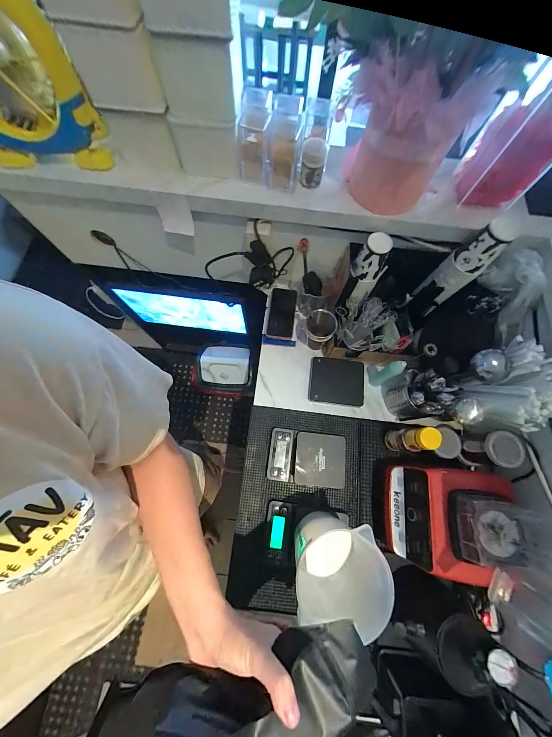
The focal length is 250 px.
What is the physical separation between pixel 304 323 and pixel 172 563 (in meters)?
0.617

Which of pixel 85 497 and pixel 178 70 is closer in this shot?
pixel 85 497

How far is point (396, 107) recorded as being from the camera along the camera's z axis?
345 mm

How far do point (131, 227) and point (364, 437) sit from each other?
0.801m

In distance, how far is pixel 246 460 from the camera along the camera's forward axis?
64.7cm

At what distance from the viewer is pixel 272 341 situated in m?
0.736

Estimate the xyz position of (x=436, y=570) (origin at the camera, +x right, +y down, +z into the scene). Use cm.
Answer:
(29.0, 36.4, 45.2)

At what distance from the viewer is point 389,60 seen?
0.344 metres

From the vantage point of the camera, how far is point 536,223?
0.501 metres

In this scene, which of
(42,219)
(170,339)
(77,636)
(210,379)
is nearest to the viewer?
(77,636)

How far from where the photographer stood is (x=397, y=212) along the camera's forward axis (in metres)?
0.521

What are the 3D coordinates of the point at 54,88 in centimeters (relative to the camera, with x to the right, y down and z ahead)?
(-39.2, -49.6, 44.4)

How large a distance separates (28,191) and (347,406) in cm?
90.8

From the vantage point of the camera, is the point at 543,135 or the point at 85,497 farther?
the point at 543,135

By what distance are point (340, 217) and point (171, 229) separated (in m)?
0.382

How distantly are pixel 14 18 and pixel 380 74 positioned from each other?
21.98 inches

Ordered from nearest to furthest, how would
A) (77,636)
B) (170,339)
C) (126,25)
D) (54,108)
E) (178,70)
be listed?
(77,636)
(126,25)
(178,70)
(54,108)
(170,339)

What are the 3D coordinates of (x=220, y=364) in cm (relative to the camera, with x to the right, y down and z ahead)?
(-23.8, -1.6, 108.4)

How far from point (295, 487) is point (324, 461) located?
9.8 cm

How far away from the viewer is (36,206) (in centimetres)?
59.8

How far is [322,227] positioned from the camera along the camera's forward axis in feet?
1.790

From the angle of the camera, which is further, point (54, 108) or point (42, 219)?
point (42, 219)

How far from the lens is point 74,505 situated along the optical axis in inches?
7.97
